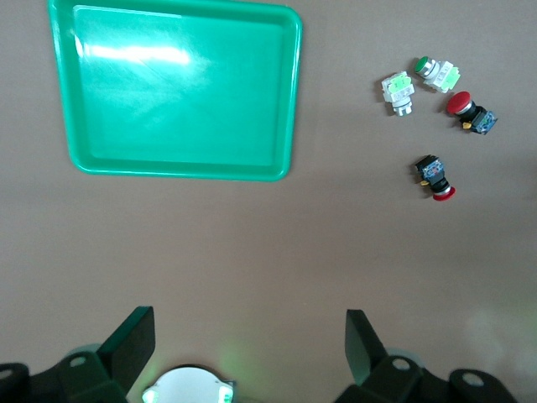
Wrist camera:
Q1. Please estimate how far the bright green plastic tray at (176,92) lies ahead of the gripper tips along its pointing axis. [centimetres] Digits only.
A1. 34.7

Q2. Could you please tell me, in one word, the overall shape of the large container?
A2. Rectangular

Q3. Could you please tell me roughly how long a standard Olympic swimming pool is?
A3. A standard Olympic swimming pool is 50 metres long.

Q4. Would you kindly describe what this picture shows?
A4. A green plastic tray and four small toy figures rest on a plain greyish-brown surface, with dark gripper fingers visible at the bottom edge.

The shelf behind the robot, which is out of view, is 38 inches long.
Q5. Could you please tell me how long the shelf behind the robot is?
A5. The shelf behind the robot is 38 inches long.

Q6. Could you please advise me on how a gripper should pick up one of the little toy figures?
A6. Gently, by the sides of its body.

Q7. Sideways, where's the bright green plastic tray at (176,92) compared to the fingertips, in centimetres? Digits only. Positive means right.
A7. -13.4

